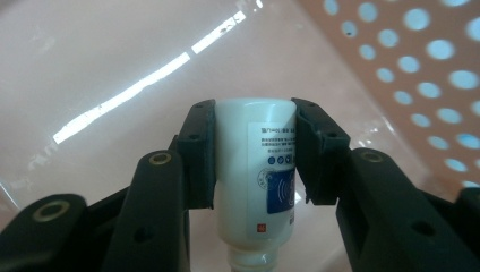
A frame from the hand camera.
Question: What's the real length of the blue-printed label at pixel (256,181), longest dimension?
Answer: approx. 4.4 centimetres

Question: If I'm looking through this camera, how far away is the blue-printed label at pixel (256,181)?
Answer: approx. 9.2 centimetres

